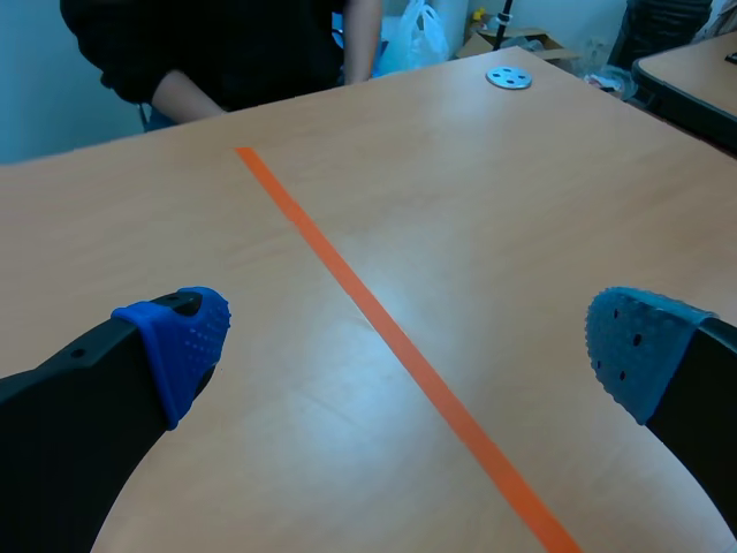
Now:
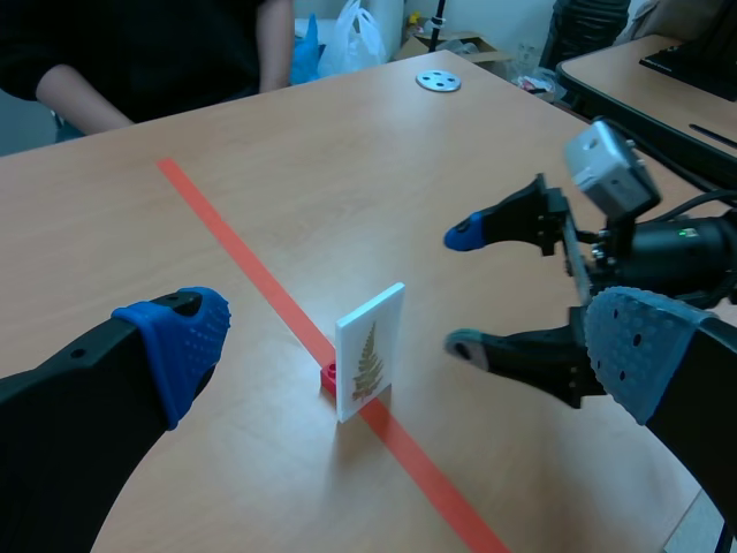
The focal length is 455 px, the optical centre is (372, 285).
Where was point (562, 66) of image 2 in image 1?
[639, 63]
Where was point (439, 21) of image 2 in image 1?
[506, 17]
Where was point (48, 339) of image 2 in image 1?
hidden
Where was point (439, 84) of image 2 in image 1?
[509, 81]
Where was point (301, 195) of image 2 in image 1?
[372, 186]
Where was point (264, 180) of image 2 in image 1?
[337, 170]
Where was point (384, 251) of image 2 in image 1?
[452, 244]
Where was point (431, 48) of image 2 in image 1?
[495, 46]
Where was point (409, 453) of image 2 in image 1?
[475, 438]
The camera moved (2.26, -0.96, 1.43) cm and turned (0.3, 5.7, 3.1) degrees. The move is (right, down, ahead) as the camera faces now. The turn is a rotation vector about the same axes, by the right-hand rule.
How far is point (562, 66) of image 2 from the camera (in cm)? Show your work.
Match in image 1: (639, 63)
Lens distortion: small
With the camera's turn undone = (639, 63) rotated by (-0.3, -5.7, -3.1) degrees = (569, 65)
Parallax in x = 569 - 562 = 7 px, too small to triangulate
Depth ≈ 85.7 cm
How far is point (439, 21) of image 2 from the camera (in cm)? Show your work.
Match in image 1: (506, 17)
Lens distortion: small
With the camera's turn undone = (506, 17) rotated by (-0.3, -5.7, -3.1) degrees = (444, 21)
Parallax in x = 444 - 439 = 5 px, too small to triangulate
Depth ≈ 167.3 cm
